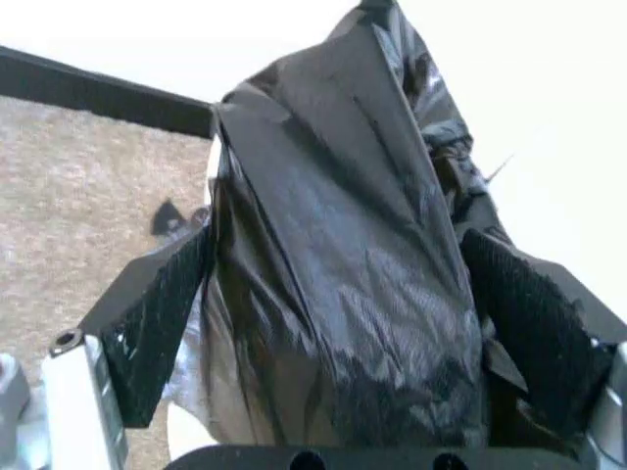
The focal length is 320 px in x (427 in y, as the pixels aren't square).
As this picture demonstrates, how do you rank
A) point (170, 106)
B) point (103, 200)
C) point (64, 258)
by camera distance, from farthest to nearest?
point (170, 106) → point (103, 200) → point (64, 258)

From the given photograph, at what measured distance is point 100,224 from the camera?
383 mm

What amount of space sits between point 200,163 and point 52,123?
18.9 cm

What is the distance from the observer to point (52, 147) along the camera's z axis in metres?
0.393

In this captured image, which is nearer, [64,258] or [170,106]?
[64,258]

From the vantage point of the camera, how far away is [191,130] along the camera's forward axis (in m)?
0.516

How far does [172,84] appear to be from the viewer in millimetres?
465

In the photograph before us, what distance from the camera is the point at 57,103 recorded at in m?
0.415

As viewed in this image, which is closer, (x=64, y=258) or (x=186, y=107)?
(x=64, y=258)

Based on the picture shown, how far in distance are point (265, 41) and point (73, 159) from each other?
287mm

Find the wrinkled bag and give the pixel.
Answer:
(343, 294)

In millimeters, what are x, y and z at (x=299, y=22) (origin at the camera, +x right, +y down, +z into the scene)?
(-21, -241, 467)

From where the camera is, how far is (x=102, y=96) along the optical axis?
432mm

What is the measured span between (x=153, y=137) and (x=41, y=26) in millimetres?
154

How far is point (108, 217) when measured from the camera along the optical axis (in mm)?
392

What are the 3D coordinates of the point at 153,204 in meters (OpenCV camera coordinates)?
(-0.221, -0.035, 0.433)

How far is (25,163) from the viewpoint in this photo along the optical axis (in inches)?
14.50

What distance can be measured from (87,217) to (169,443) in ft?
0.741
